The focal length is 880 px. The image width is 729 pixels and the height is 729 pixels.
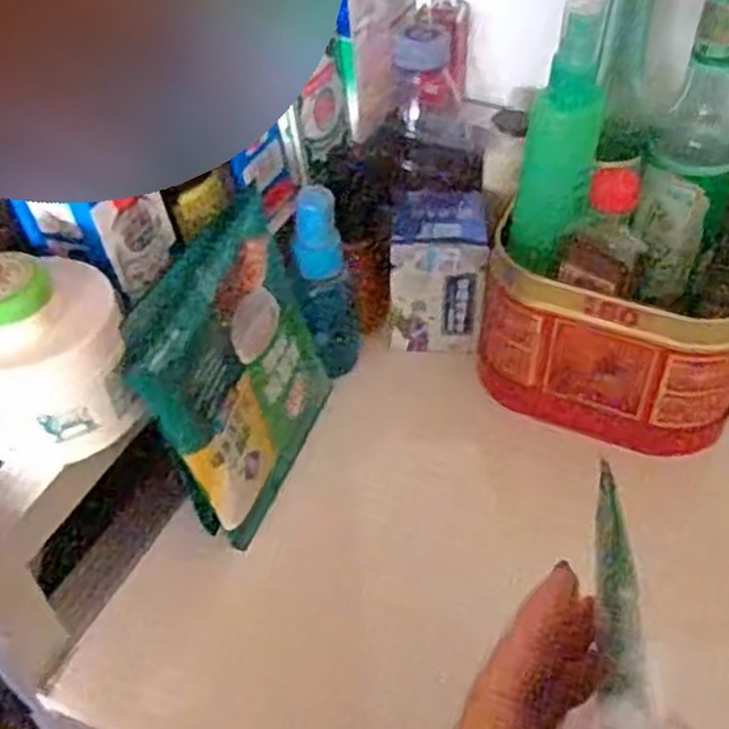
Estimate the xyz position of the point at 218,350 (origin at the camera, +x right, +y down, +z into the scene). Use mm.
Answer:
(-67, -6, 414)

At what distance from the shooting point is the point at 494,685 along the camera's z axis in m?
0.268

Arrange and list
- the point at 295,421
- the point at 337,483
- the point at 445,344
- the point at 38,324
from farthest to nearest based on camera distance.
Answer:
the point at 337,483 > the point at 445,344 > the point at 295,421 > the point at 38,324

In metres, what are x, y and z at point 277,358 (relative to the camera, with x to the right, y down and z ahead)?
(-0.045, -0.003, 0.458)

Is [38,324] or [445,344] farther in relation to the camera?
[445,344]

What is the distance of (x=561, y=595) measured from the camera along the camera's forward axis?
277 millimetres

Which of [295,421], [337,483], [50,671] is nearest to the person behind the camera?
[50,671]

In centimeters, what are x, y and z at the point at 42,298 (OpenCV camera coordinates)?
(-12.1, -2.5, 34.3)

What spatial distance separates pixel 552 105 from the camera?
0.413 metres

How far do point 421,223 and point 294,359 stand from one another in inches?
4.03

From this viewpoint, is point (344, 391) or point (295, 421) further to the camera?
point (344, 391)

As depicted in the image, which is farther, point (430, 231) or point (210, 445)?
point (430, 231)

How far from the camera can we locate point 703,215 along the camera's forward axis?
1.526ft

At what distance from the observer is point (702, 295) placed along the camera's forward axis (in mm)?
518

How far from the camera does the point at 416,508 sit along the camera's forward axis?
0.613 metres

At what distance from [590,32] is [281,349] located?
0.214 metres

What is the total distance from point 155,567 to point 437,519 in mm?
190

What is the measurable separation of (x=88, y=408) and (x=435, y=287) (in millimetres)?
215

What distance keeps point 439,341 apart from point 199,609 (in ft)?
0.739

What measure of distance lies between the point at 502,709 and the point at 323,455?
1.134 ft

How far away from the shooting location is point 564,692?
264 millimetres

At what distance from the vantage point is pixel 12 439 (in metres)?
0.358

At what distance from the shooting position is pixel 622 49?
0.446 m
